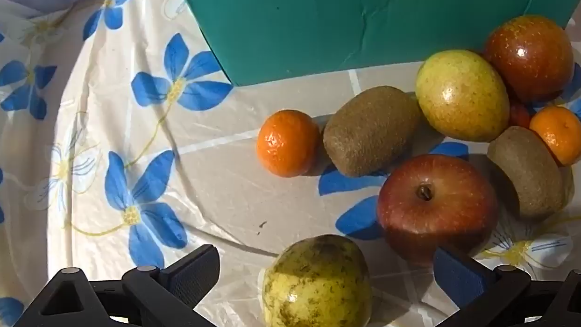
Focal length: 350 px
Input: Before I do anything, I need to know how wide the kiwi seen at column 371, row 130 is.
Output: From the image, the width of the kiwi seen at column 371, row 130 is estimated at 46 millimeters.
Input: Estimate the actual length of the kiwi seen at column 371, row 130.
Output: The object referred to as the kiwi seen at column 371, row 130 is roughly 67 millimeters long.
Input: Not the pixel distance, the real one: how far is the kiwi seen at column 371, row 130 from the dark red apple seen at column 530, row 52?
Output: The real-world distance between the kiwi seen at column 371, row 130 and the dark red apple seen at column 530, row 52 is approximately 119 millimeters.
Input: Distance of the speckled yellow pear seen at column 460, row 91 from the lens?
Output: In this image, the depth of the speckled yellow pear seen at column 460, row 91 is roughly 197 millimeters.
